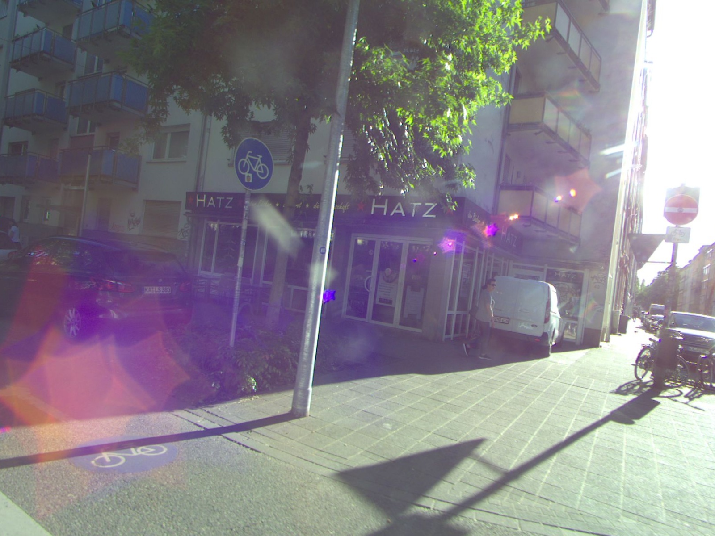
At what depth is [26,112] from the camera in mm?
21180

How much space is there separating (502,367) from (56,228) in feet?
72.0

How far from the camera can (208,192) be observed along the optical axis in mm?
15751

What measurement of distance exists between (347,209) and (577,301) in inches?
348

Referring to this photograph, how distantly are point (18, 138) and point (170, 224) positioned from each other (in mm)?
14554

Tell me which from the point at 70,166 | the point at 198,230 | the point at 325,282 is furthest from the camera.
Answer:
the point at 70,166

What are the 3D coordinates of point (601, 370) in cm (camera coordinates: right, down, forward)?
(560, 227, 986)

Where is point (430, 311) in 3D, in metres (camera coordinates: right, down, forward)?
(1.81, 1.03, 10.76)

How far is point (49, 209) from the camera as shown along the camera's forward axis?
20113 mm

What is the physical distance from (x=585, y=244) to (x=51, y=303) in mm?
15725

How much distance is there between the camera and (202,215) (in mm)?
15099

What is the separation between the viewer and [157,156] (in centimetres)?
1824

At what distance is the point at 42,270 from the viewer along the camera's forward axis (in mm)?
7266

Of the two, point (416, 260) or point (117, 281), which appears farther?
point (416, 260)

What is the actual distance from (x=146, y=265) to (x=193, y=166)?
32.0ft

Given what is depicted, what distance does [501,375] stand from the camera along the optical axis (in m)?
7.97

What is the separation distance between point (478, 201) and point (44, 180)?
20075 mm

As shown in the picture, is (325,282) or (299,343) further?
(299,343)

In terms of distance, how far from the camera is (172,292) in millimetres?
7342

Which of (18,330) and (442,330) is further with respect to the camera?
(442,330)

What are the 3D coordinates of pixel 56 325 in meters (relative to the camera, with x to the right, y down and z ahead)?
(-4.69, 0.86, 7.03)

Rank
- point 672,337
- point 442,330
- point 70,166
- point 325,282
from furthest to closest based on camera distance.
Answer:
1. point 70,166
2. point 442,330
3. point 672,337
4. point 325,282

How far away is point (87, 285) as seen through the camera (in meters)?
6.63
